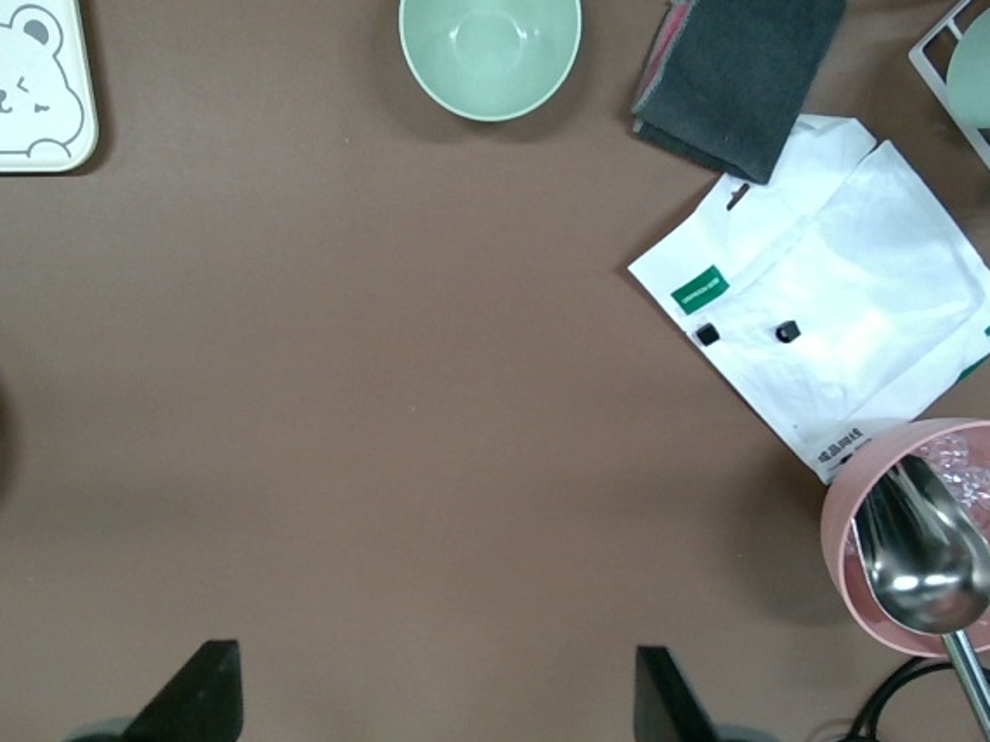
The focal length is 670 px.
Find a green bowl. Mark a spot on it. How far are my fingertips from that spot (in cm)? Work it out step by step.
Where the fingertips would meet: at (444, 661), depth ~ 16.4 cm
Green bowl: at (489, 58), depth ~ 48.0 cm
Ahead = object depth - fingertip depth = 48.0 - 16.4 = 31.6 cm
Right of the fingertips ~ 1.2 cm
Down from the fingertips ~ -31.8 cm
Distance = sqrt(ahead**2 + right**2 + down**2) = sqrt(31.6**2 + 1.2**2 + (-31.8)**2) = 44.8 cm
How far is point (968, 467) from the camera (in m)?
0.557
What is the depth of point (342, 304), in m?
0.534
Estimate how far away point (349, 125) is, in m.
0.499
